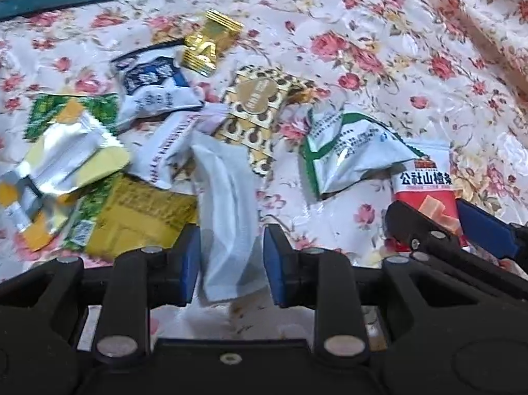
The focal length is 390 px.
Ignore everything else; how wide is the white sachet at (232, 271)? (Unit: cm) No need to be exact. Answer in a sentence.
The true width of the white sachet at (232, 271) is 3 centimetres.

